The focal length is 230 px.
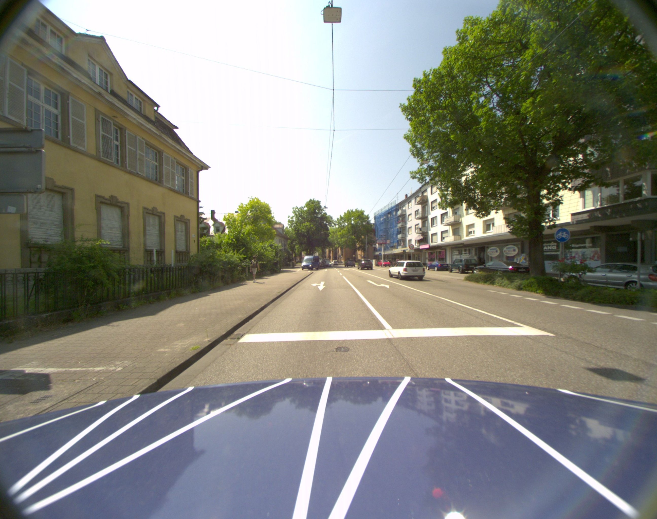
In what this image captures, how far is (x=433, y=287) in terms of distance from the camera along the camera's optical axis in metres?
14.3

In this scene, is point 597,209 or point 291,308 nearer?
point 291,308

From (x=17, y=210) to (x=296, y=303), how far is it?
23.0 feet

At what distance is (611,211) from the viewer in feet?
42.4

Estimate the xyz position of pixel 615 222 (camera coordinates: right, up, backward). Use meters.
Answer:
(15.08, 2.11, -12.19)

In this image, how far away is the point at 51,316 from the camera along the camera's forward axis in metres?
5.38

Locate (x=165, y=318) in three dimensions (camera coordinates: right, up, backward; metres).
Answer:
(-4.77, -1.64, -6.68)

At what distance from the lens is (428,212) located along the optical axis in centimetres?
4208

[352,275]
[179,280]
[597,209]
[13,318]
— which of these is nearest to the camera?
[13,318]

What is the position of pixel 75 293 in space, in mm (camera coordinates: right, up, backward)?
(-6797, -829, -6160)

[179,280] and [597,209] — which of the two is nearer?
[179,280]

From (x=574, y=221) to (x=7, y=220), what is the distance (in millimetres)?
24148

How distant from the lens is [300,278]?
828 inches

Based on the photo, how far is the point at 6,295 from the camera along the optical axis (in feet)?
15.1

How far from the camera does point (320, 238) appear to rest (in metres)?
61.3

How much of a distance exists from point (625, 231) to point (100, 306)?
976 inches

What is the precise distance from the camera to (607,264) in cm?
1417

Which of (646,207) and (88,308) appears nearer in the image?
(88,308)

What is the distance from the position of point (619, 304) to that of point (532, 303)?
216 centimetres

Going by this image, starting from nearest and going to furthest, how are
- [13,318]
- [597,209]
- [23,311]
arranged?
[13,318]
[23,311]
[597,209]

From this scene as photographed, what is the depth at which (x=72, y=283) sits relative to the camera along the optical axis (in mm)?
5843

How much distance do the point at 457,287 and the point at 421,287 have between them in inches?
87.3

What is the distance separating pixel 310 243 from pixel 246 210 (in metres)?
22.0
